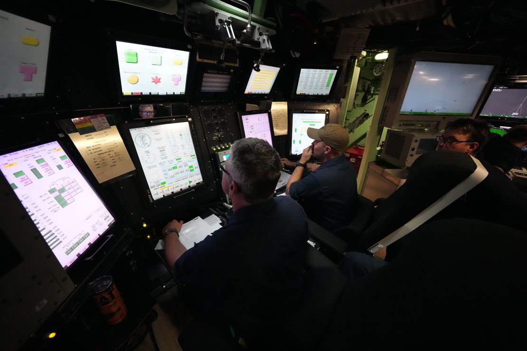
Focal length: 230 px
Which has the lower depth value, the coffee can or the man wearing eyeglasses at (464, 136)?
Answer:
The coffee can.
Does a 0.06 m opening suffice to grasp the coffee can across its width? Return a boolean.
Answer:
False
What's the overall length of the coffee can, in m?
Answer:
0.18 m.
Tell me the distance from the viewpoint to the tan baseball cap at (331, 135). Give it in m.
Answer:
1.35 m.
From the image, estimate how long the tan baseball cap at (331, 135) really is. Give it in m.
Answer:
0.26 m.
